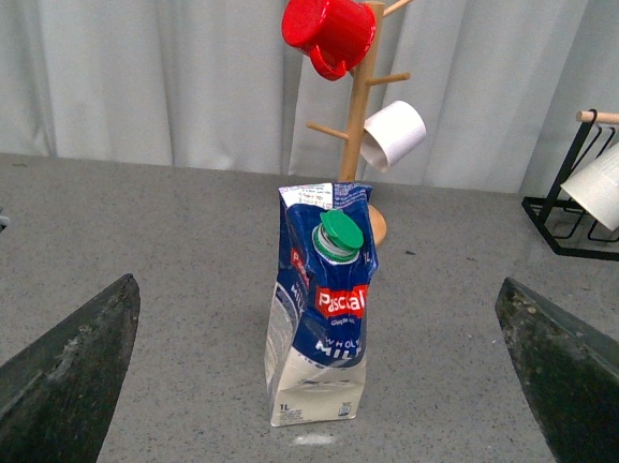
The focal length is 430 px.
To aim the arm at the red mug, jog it 4cm to the right and 2cm up.
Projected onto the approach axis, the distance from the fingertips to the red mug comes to 36cm.
